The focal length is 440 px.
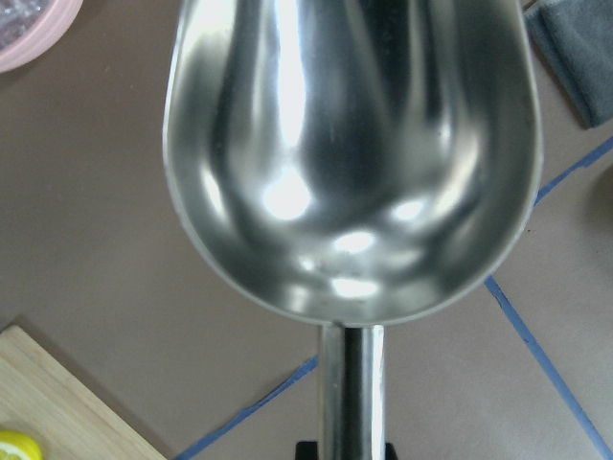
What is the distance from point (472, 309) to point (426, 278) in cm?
30.3

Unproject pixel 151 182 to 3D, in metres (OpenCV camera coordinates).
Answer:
(-0.131, -0.039, 0.371)

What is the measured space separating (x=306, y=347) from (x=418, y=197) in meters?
0.281

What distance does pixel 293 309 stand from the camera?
5.22 inches

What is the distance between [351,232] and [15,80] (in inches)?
13.30

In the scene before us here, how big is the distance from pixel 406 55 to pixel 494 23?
0.031 meters

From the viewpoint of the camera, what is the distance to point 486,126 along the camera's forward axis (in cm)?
15.4

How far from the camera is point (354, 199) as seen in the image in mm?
155

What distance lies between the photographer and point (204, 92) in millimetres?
159

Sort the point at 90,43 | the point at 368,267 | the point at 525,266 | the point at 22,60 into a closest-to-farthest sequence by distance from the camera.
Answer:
the point at 368,267 → the point at 22,60 → the point at 90,43 → the point at 525,266

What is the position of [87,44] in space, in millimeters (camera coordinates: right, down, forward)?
(-175, -146, 351)

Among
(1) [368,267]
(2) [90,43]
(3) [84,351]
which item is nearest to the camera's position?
(1) [368,267]

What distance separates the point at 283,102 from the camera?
16.0 cm

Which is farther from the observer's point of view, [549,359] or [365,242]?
[549,359]

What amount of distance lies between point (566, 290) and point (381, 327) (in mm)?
376

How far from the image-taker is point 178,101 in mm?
160

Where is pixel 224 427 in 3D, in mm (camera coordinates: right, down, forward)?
(-77, 184, 409)

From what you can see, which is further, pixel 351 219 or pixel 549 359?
pixel 549 359

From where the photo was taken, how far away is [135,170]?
0.368 m

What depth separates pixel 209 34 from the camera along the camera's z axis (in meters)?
0.159

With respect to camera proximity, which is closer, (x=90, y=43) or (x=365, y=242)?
(x=365, y=242)

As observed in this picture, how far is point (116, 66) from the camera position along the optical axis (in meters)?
0.355

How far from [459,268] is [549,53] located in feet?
1.086
